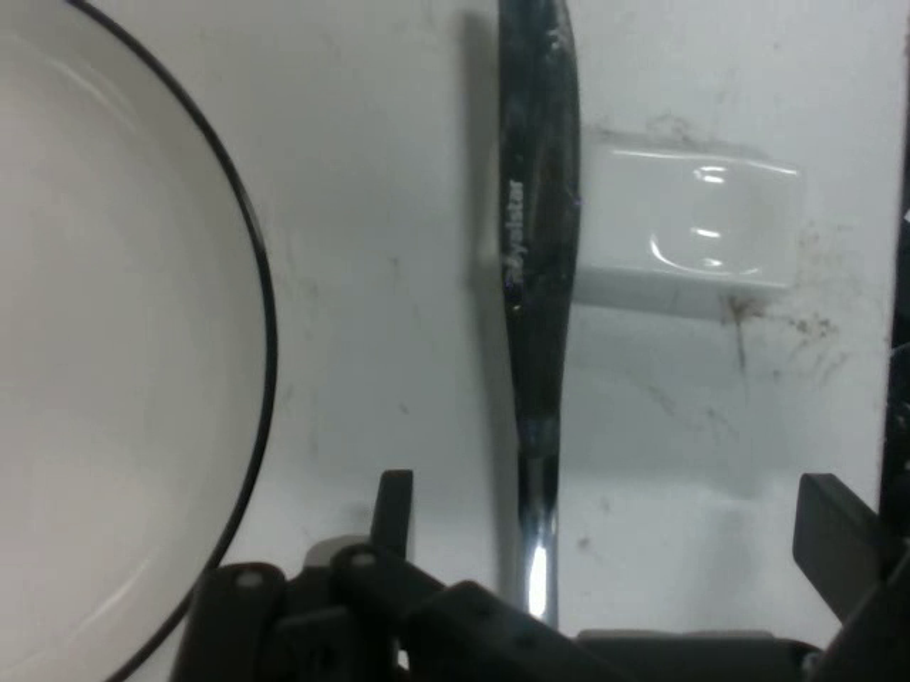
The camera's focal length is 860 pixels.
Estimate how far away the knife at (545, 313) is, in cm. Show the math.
Physical size: about 1.6 cm
Opposite edges: (505, 314), (569, 313)
Size in the image = sqrt((569 - 505)^2 + (314 - 313)^2) = 64 px
Distance = focal length * physical size / size in the image = 860 * 1.6 / 64 = 21.5 cm
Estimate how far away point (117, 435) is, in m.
0.218
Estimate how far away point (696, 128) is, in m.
0.228
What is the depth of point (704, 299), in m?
0.226
